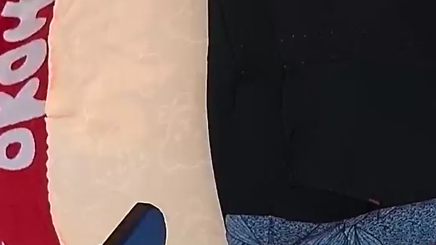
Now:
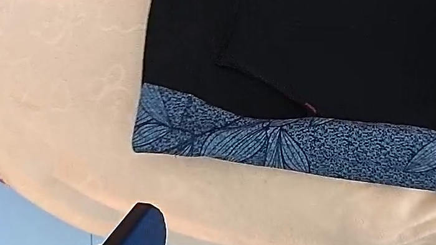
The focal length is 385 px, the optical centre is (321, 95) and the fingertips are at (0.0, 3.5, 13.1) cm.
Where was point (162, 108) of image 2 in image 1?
[250, 232]
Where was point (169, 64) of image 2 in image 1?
[244, 195]
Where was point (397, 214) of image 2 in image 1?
out of view
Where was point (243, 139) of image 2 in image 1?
[326, 243]
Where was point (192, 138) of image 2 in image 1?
out of view
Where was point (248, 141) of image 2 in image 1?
[330, 243]
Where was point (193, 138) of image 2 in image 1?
out of view
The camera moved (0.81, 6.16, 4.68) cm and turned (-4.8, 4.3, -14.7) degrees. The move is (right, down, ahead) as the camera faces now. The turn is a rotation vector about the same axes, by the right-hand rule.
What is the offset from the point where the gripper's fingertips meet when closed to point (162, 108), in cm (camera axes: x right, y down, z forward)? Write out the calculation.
Match in image 1: (250, 232)
Lens distortion: too large to triangulate
Depth by eye: about 27.3 cm
Right of the camera: about -12.0 cm
Down from the camera: about 1.0 cm
From the fingertips = (right, down, depth) - fingertips = (-12.0, 1.0, 27.3) - (0.0, 3.5, 13.1) = (-12.0, -2.5, 14.2) cm
Between the fingers? no
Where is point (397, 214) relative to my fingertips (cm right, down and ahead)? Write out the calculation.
Match in image 1: out of view, so can't triangulate
Depth by eye: about 31.1 cm
Right of the camera: about 6.4 cm
Down from the camera: about 10.1 cm
From the fingertips = (right, down, depth) - fingertips = (6.4, 10.1, 31.1) - (0.0, 3.5, 13.1) = (6.4, 6.6, 18.0) cm
Between the fingers? no
